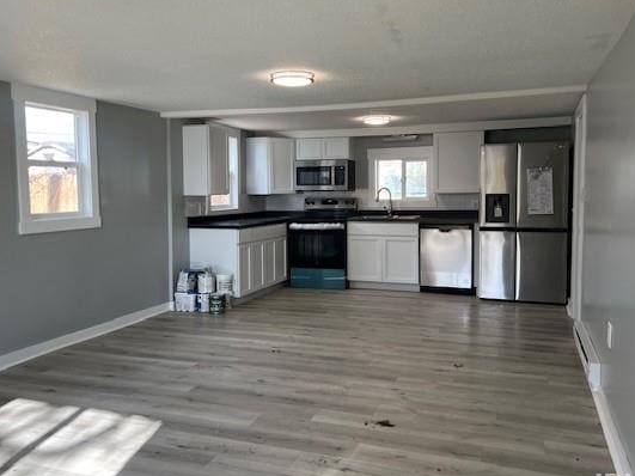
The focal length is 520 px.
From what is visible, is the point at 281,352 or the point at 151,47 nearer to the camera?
the point at 151,47

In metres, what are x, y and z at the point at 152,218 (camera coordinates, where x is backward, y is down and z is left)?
(-5.41, -0.21, 1.73)

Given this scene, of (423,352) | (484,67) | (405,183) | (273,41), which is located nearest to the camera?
(273,41)

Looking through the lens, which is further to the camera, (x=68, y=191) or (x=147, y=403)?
(x=68, y=191)

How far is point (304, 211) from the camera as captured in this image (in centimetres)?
782

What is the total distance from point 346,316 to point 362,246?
5.38 ft

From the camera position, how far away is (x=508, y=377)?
3672mm

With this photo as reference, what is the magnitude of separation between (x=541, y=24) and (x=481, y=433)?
2.16m

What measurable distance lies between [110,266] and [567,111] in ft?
16.7

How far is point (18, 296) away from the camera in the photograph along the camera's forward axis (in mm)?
3954

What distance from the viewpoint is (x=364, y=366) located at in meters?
3.90

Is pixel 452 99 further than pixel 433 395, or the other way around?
pixel 452 99

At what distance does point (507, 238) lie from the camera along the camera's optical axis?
5.97 m

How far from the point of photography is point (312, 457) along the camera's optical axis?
8.52ft

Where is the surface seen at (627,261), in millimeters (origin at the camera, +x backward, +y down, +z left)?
(-2446, 106, -1431)

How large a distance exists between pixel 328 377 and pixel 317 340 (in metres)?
0.92

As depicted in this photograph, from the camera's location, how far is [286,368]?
3854 millimetres

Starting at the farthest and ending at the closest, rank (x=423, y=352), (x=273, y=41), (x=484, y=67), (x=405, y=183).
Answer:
(x=405, y=183) → (x=423, y=352) → (x=484, y=67) → (x=273, y=41)

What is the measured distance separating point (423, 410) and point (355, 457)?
689 mm

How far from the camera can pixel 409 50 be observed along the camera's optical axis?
122 inches

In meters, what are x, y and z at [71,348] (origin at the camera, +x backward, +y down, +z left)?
(-4.31, 0.92, 2.05)

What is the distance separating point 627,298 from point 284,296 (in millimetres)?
4494

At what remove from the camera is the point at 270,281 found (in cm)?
658
